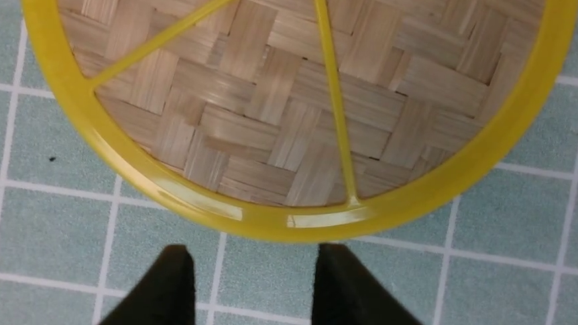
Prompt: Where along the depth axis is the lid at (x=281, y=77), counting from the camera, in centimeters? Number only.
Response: 22.6

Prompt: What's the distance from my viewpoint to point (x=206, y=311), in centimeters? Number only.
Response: 25.4

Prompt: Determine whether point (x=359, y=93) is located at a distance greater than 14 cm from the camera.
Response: yes

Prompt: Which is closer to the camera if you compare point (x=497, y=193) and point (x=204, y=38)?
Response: point (x=204, y=38)

